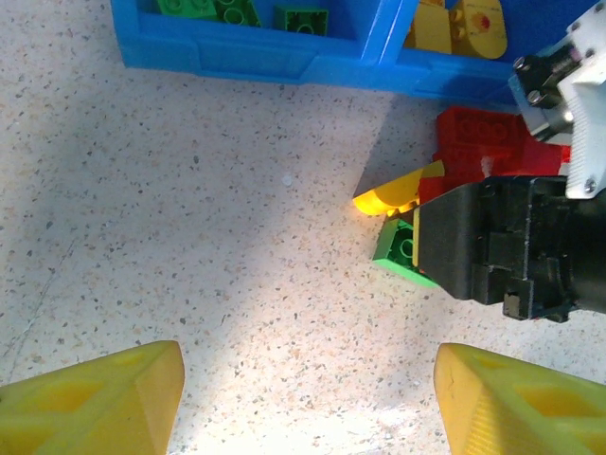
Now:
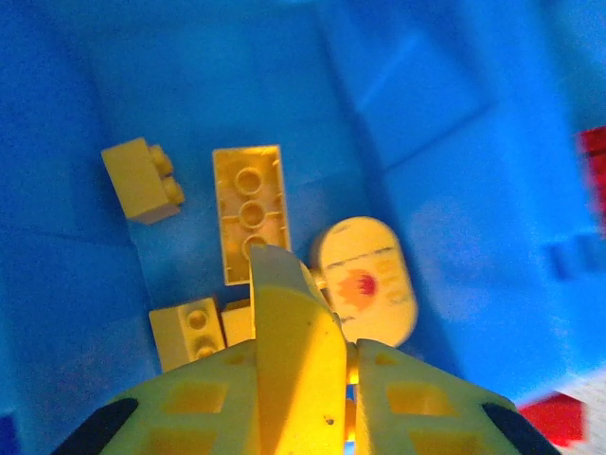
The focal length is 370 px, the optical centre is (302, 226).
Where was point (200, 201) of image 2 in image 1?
out of view
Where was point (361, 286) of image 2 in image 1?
[482, 21]
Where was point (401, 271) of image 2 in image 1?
[502, 23]
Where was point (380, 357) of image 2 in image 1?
on the gripper
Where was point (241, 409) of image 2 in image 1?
on the gripper
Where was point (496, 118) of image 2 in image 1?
out of view
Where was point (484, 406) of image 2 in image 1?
on the gripper
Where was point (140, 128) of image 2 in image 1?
out of view
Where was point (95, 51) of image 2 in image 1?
out of view
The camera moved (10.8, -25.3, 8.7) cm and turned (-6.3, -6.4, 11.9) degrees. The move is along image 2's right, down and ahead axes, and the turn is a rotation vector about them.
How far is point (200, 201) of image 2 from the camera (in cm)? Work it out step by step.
Match in image 1: out of view, so can't triangulate
Estimated depth ≈ 19.4 cm
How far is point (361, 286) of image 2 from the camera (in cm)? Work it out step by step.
Match in image 1: (482, 21)
Lens distortion: small
With the camera's turn undone = (482, 21) rotated by (6.3, 6.4, -11.9) degrees = (494, -94)
Disparity in y = -94 - 286 = -380 px
Pixels from centre = -94 - 226 = -320 px
Depth = (focal length × move down - pixels from centre × move ahead) / disparity = (370 × (-25.3) - (-320) × 8.7) / (-380) = (-9361 - (-2784)) / (-380) = -6577 / (-380) = 17.3 cm
